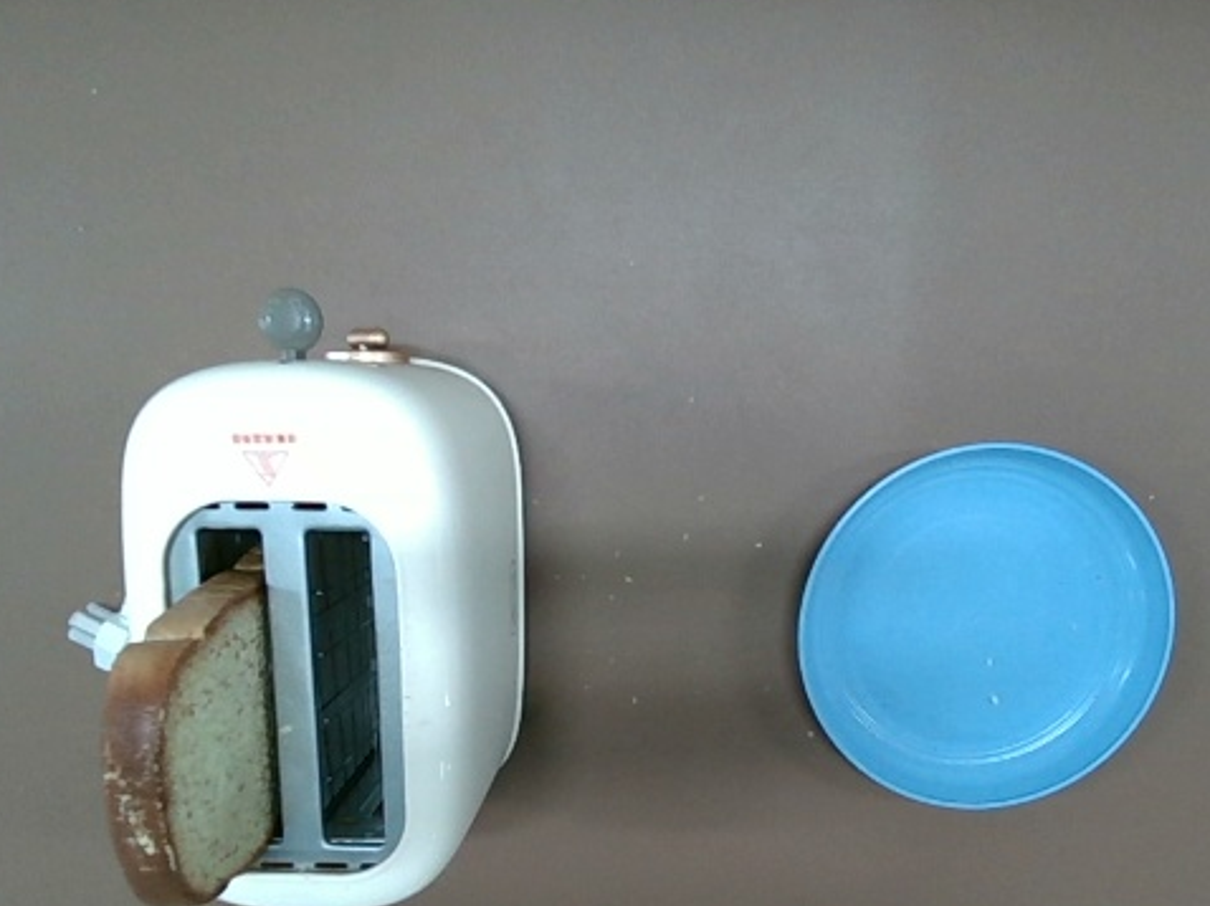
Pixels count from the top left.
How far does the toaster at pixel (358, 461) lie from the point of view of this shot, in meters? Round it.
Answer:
The depth is 0.36 m.
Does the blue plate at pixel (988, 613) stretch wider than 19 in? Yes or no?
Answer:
No
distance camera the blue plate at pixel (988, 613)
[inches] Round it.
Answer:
It's 21 in away.
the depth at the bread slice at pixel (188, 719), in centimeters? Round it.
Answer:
Close to 32 cm.
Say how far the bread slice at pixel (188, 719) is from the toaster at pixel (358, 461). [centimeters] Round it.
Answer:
About 11 cm.
